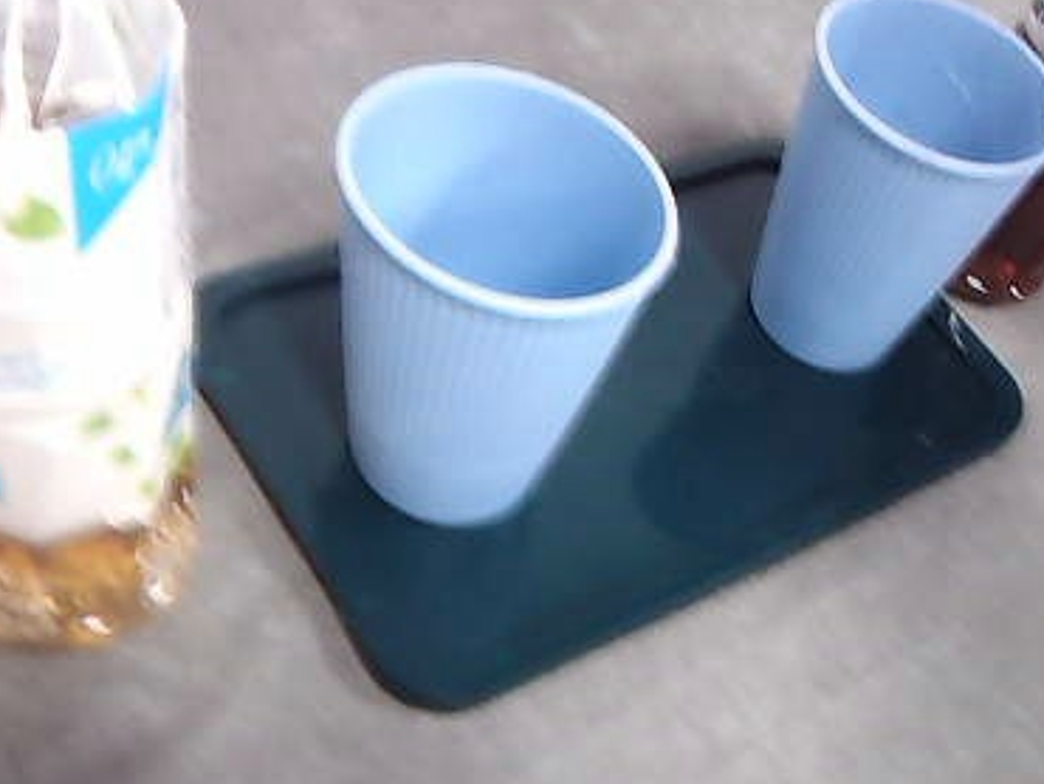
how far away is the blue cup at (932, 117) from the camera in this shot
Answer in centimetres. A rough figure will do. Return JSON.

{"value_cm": 44}

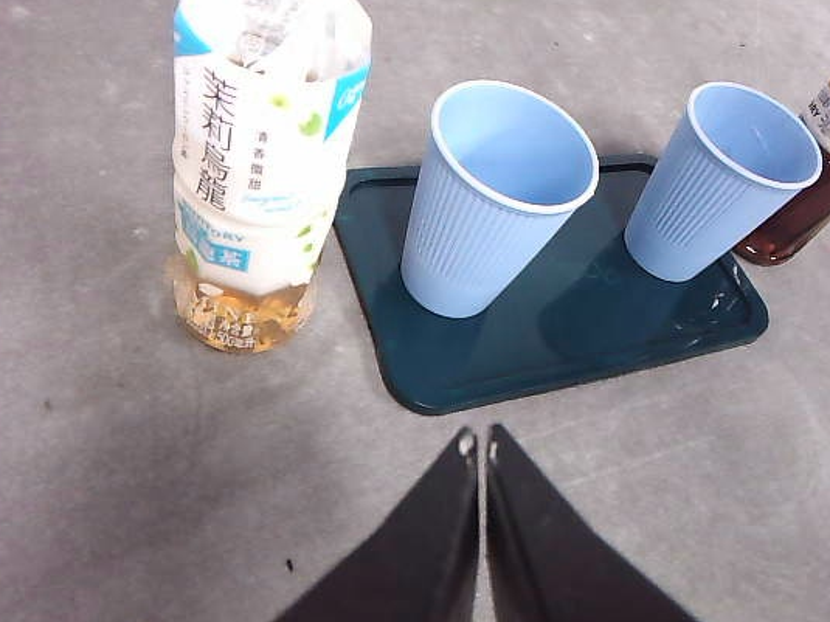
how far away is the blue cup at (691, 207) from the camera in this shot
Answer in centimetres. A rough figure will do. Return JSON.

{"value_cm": 41}

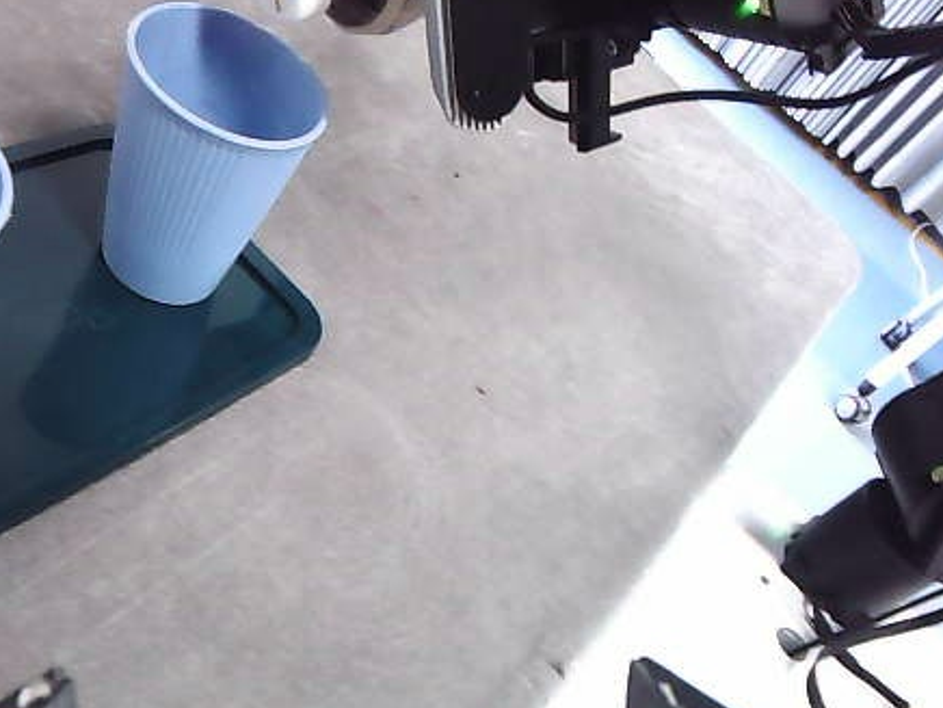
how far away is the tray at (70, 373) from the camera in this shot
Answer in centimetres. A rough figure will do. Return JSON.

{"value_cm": 41}

